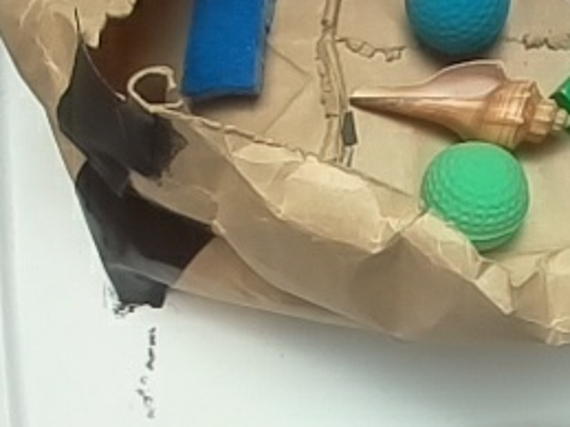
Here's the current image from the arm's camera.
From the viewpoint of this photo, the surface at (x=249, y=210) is 19 cm away.
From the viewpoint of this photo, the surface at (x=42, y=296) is 31 cm away.
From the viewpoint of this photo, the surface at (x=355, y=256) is 19 cm away.
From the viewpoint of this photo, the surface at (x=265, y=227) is 19 cm away.
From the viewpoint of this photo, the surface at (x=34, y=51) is 22 cm away.
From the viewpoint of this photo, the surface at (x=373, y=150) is 30 cm away.
